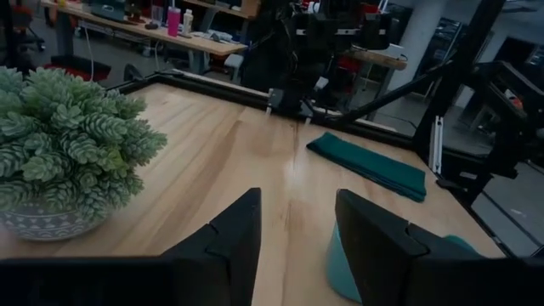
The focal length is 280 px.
How far should you strafe to line up with the spiky green potted plant? I need it in millimetres. No need to be exact. Format: JSON Use signs: + is left.
=> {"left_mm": 157}
how far is the spiky green potted plant in front of gripper along the direction its pointing
I need it in millimetres. No need to be exact. Format: JSON
=> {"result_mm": 98}
